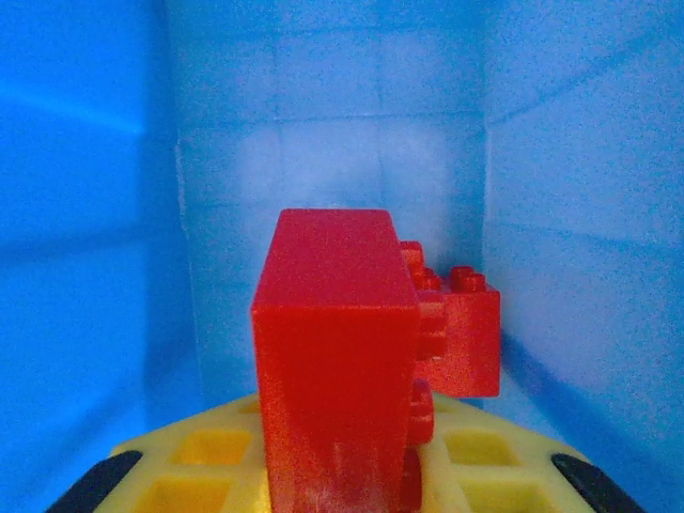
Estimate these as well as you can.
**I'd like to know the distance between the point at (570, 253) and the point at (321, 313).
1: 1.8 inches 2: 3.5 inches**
2

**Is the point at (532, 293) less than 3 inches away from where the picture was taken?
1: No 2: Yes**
1

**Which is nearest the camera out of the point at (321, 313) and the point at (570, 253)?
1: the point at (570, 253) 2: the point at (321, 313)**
2

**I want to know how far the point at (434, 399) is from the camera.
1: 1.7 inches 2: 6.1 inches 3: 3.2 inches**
3

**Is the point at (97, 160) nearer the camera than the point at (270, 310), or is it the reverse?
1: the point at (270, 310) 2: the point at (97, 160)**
1

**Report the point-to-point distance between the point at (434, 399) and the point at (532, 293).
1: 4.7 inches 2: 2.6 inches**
2

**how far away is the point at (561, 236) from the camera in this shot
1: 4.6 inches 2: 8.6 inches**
1

